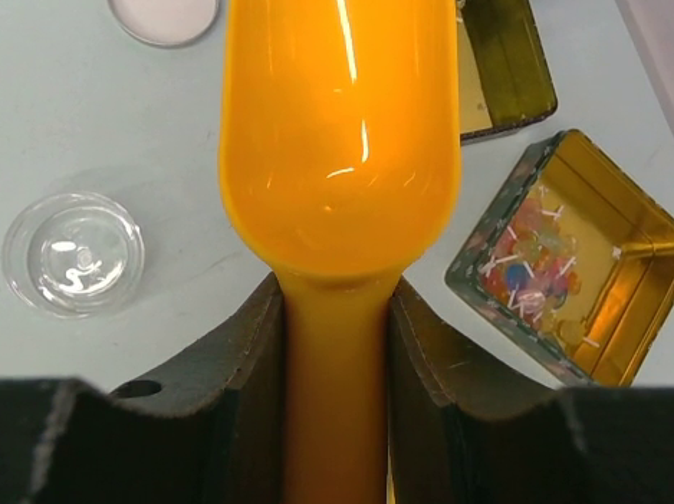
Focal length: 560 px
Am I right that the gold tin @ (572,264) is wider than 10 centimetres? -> Yes
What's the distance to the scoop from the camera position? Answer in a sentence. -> The depth of the scoop is 13.0 centimetres.
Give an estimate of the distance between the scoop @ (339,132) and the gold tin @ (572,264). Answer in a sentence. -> Taking depth into account, the scoop @ (339,132) and the gold tin @ (572,264) are 42.7 centimetres apart.
